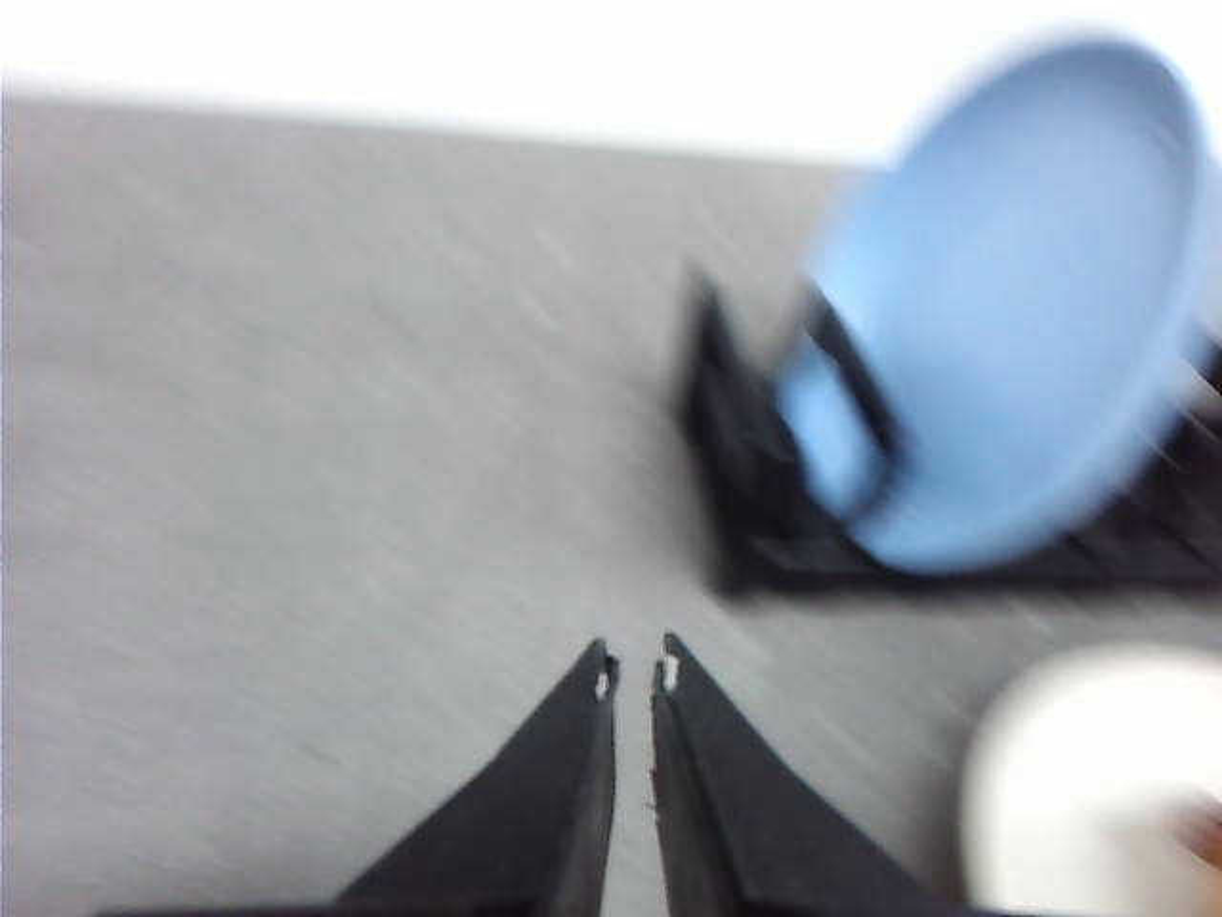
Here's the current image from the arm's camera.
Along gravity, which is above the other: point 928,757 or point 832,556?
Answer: point 832,556
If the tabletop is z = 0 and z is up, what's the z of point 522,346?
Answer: approx. 0.0 centimetres
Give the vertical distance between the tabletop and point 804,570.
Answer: approx. 1.9 centimetres
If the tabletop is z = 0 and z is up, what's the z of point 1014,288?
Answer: approx. 10.7 centimetres
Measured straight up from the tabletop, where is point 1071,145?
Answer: approx. 15.7 centimetres
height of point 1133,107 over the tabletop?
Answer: approx. 17.9 centimetres
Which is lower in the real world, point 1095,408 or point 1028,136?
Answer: point 1095,408
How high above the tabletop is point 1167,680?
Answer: approx. 2.3 centimetres
